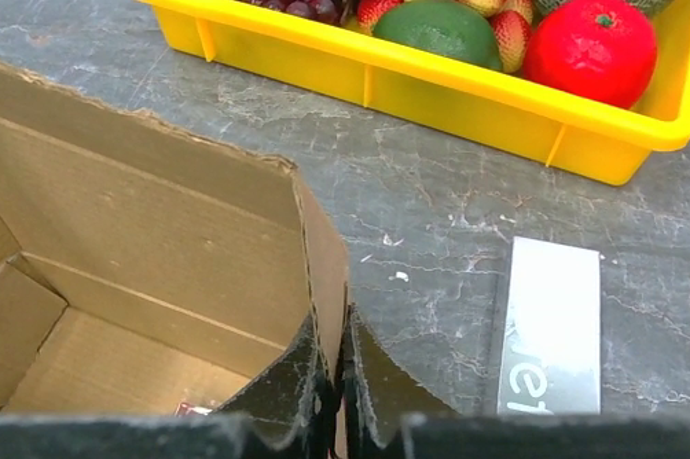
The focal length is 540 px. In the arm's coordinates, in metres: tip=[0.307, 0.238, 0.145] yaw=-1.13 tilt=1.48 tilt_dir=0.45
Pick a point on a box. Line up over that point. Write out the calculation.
Box: pixel (160, 259)
Spot straight below the gripper: (334, 322)
Gap right in the image ≈ -0.065 m
Gap up in the image ≈ 0.041 m
Image right, in the arm's axes = (cos(yaw), sin(yaw)) = (cos(-1.13), sin(-1.13)) = (0.427, -0.904)
Image up, in the arm's axes = (-sin(yaw), cos(yaw)) = (0.904, 0.427)
Move = gap right × image right + gap up × image up = -0.065 × (0.427, -0.904) + 0.041 × (0.904, 0.427) = (0.009, 0.076) m
Target = tip + move = (0.307, 0.238) + (0.009, 0.076) = (0.316, 0.314) m
Length of the move = √(0.009² + 0.076²) = 0.077 m
Already lined up (within 0.02 m)? 0.077 ≥ 0.02, so no
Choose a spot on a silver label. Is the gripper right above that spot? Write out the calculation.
Silver label: pixel (551, 352)
Spot straight below the gripper: (334, 322)
Gap right in the image ≈ 0.094 m
Gap up in the image ≈ 0.030 m, ignoring height (the point only appears below the landing spot because of the viewpoint)
Image right, in the arm's axes = (cos(yaw), sin(yaw)) = (cos(-1.13), sin(-1.13)) = (0.427, -0.904)
Image up, in the arm's axes = (-sin(yaw), cos(yaw)) = (0.904, 0.427)
Move = gap right × image right + gap up × image up = 0.094 × (0.427, -0.904) + 0.030 × (0.904, 0.427) = (0.067, -0.072) m
Target = tip + move = (0.307, 0.238) + (0.067, -0.072) = (0.374, 0.166) m
Length of the move = √(0.067² + (-0.072)²) = 0.098 m
Lined up (within 0.02 m)? 0.098 ≥ 0.02, so no
